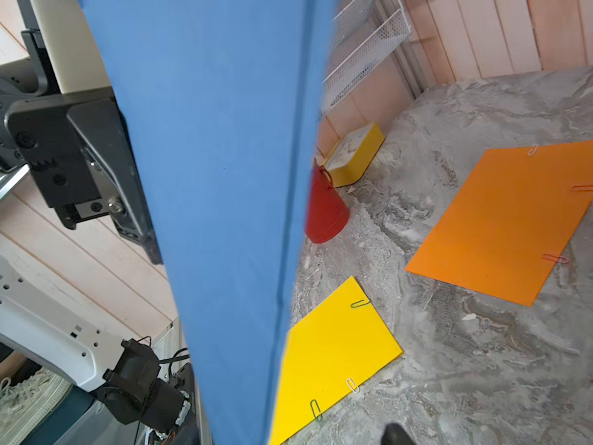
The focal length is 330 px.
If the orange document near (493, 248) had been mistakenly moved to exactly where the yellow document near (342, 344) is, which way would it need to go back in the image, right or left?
right
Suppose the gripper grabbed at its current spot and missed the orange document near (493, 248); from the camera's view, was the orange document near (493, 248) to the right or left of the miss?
right
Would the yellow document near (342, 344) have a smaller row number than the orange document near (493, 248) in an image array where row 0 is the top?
no
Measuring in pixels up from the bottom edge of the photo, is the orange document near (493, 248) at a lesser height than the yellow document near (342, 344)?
no
